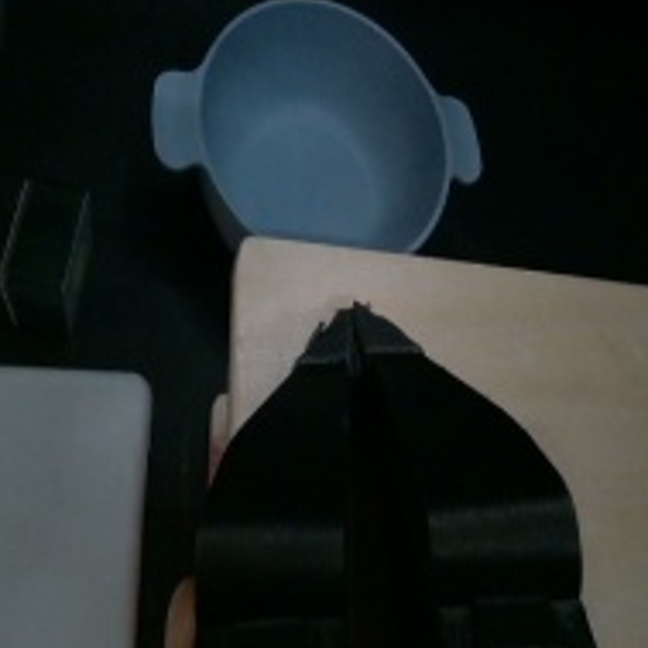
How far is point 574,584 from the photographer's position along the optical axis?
0.07 metres

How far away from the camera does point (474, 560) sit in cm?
7.1

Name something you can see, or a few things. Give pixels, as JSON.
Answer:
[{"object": "blue bowl", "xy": [317, 152]}]

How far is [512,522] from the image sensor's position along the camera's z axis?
0.07 m

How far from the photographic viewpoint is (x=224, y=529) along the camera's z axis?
7.3cm

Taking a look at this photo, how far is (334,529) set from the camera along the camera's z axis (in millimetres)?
73

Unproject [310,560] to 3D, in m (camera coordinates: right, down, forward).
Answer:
(-0.002, 0.023, 0.071)

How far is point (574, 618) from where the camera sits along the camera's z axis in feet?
0.23

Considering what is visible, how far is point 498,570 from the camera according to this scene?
0.07 metres

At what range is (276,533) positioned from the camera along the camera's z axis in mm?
73
